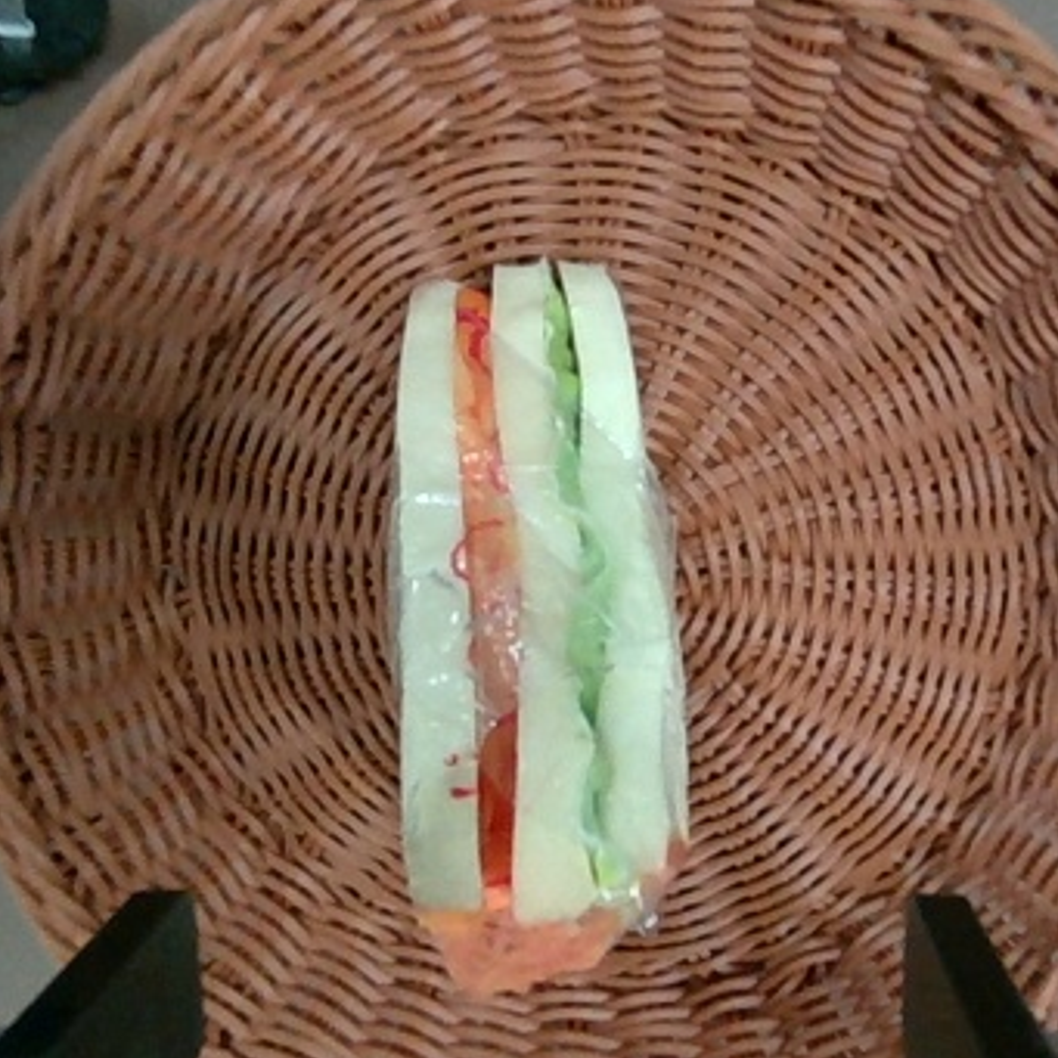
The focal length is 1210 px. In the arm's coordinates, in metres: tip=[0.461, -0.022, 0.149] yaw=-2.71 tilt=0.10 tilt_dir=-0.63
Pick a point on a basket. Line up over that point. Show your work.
Basket: pixel (985, 299)
Spot straight below the gripper: (581, 850)
Offset right in the image ≈ 0.086 m
Offset up in the image ≈ 0.097 m
Image right, in the arm's axes = (cos(yaw), sin(yaw)) = (cos(-2.71), sin(-2.71)) = (-0.908, -0.418)
Image up, in the arm's axes = (-sin(yaw), cos(yaw)) = (0.418, -0.908)
Move = offset right × image right + offset up × image up = 0.086 × (-0.908, -0.418) + 0.097 × (0.418, -0.908) = (-0.038, -0.124) m
New position = tip + move = (0.461, -0.022) + (-0.038, -0.124) = (0.423, -0.146) m
Distance to move = √((-0.038)² + (-0.124)²) = 0.130 m
Lined up to begin with (within 0.02 m)? 0.130 ≥ 0.02, so no
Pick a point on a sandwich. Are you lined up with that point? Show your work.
Sandwich: pixel (535, 615)
Spot straight below the gripper: (581, 850)
Offset right in the image ≈ -0.011 m
Offset up in the image ≈ 0.033 m
Image right, in the arm's axes = (cos(yaw), sin(yaw)) = (cos(-2.71), sin(-2.71)) = (-0.908, -0.418)
Image up, in the arm's axes = (-sin(yaw), cos(yaw)) = (0.418, -0.908)
Move = offset right × image right + offset up × image up = -0.011 × (-0.908, -0.418) + 0.033 × (0.418, -0.908) = (0.024, -0.025) m
New position = tip + move = (0.461, -0.022) + (0.024, -0.025) = (0.485, -0.047) m
Distance to move = √(0.024² + (-0.025)²) = 0.035 m
Lined up (within 0.02 m)? 0.035 ≥ 0.02, so no
